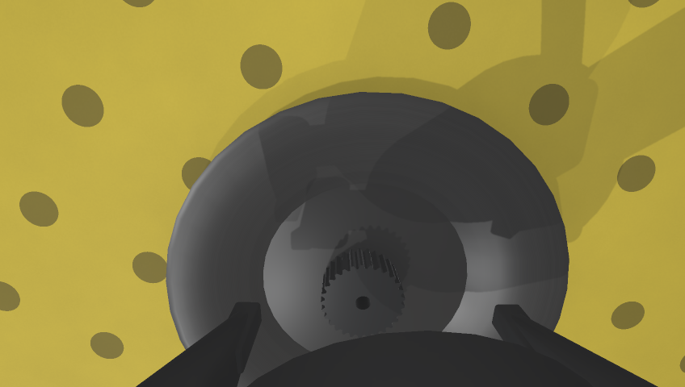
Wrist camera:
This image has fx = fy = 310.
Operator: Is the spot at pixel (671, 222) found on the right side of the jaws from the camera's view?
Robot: Yes
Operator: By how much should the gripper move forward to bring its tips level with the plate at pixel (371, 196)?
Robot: 3.8 centimeters
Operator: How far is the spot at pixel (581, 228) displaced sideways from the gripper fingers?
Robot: 10.4 centimeters to the right
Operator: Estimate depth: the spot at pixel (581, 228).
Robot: 15.0 centimeters
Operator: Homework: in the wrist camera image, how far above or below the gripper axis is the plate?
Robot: 3.3 centimeters up
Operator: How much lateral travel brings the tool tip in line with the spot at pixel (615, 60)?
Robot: 10.2 centimeters to the right
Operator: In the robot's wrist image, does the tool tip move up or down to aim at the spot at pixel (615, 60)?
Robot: Up
